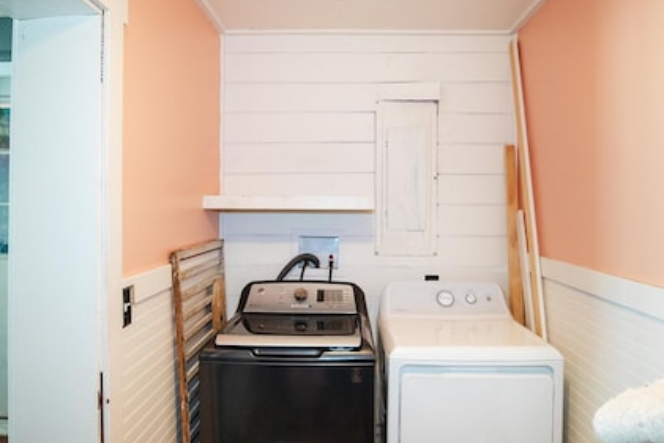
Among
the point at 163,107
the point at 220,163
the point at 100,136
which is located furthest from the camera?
the point at 220,163

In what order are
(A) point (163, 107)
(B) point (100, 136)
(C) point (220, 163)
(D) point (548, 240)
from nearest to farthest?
(B) point (100, 136) → (A) point (163, 107) → (D) point (548, 240) → (C) point (220, 163)

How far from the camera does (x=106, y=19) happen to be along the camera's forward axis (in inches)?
38.8

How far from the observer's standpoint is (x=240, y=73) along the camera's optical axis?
1.98 metres

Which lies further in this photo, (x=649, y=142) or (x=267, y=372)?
(x=267, y=372)

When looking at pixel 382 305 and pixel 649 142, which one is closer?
pixel 649 142

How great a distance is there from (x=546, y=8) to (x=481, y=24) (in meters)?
0.32

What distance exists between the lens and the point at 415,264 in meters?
2.02

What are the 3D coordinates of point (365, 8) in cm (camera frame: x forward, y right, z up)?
(171, 16, 105)

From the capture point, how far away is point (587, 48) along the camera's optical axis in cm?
135

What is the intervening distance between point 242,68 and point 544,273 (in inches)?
74.0

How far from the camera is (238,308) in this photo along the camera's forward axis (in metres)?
1.75

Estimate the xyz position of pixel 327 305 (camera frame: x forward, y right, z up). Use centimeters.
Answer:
(170, -3, -38)

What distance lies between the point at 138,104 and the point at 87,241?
0.47m

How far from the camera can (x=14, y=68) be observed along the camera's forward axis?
98cm

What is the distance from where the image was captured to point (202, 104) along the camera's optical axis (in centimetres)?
173

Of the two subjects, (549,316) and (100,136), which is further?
(549,316)

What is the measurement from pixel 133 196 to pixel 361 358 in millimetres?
988

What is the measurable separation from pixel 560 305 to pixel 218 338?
4.77 ft

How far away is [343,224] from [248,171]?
2.02ft

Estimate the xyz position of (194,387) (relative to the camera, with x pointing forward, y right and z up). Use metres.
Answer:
(1.63, -0.61, -0.73)

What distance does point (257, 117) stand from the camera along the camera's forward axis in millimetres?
2002

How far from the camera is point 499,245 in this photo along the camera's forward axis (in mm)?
2005
